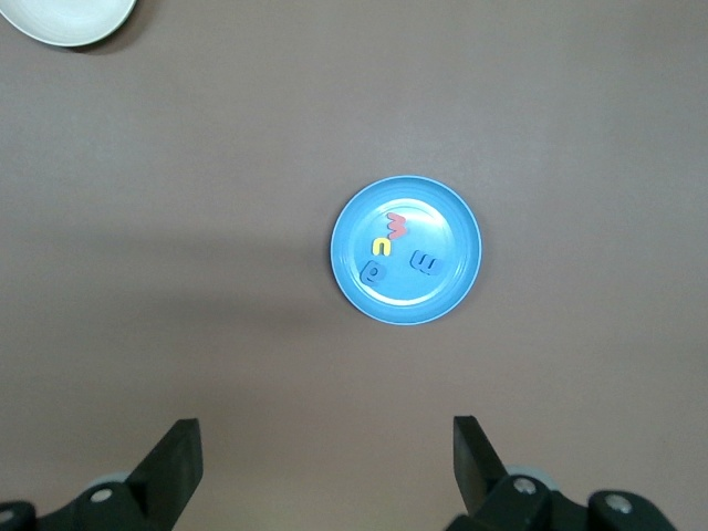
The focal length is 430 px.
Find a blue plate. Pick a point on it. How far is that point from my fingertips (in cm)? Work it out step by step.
Where the fingertips would meet: pixel (328, 423), depth ≈ 16.4 cm
Blue plate: pixel (406, 240), depth ≈ 57.7 cm
Ahead = object depth − fingertip depth = 57.7 − 16.4 = 41.3 cm
Right of the fingertips ≈ 7.8 cm
Down from the fingertips ≈ -9.6 cm
Distance = √(ahead² + right² + down²) = √(41.3² + 7.8² + (-9.6)²) = 43.1 cm
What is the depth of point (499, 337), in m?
0.599
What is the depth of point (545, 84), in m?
0.548
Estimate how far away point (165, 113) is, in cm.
56.1
